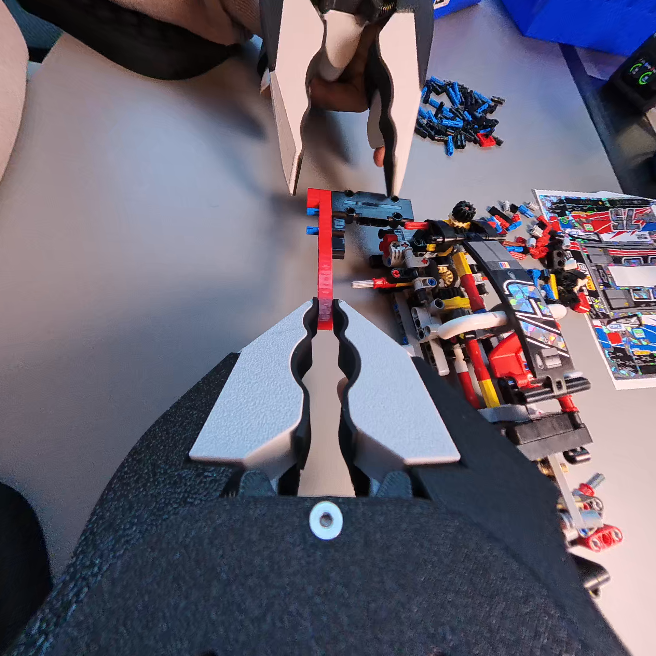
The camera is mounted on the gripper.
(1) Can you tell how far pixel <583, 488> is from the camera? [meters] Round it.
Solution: 0.17
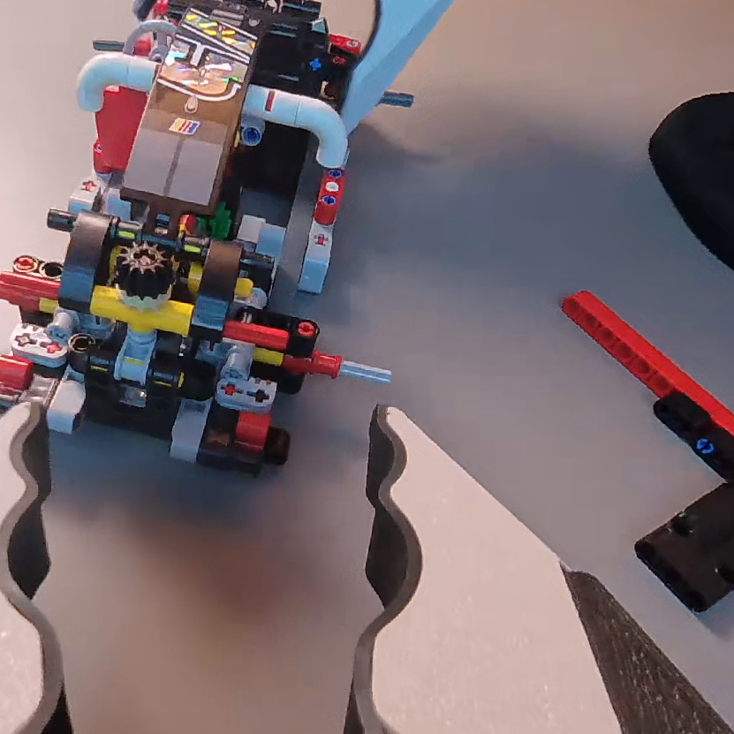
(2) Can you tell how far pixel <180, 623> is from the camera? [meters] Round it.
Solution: 0.16
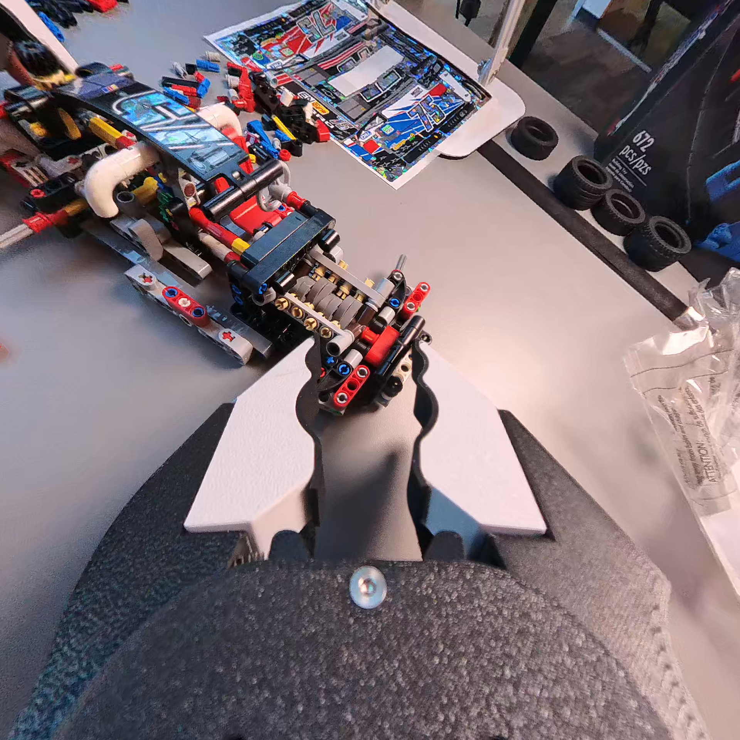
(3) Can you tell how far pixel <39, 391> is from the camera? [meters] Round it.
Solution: 0.14
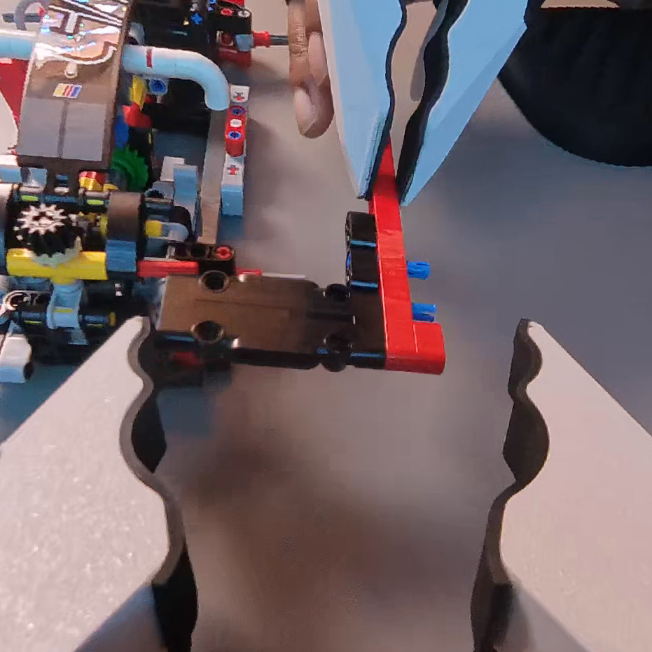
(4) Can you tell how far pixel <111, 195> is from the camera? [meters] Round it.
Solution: 0.15
